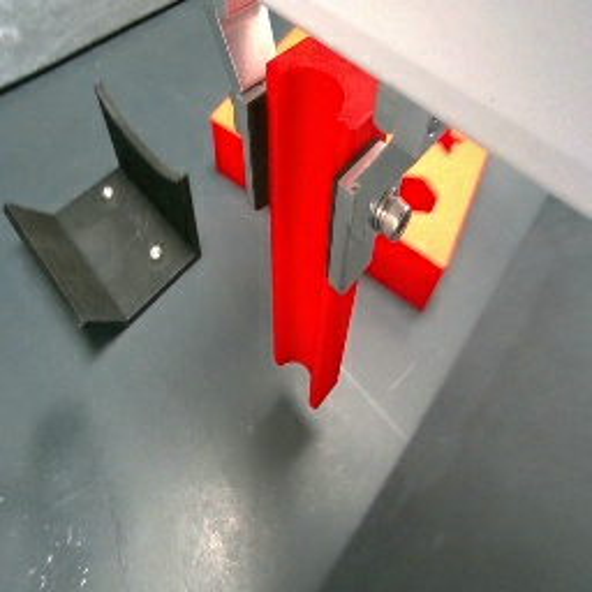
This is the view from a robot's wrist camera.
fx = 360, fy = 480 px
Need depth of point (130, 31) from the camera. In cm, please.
Close to 47.2 cm.
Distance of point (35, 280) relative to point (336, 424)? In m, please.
Looks like 0.268 m.
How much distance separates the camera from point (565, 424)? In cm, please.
20.4 cm, roughly.
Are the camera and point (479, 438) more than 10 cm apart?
Yes.
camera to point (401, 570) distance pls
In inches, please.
It's 7.8 in away.
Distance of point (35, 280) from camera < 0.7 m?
Yes.
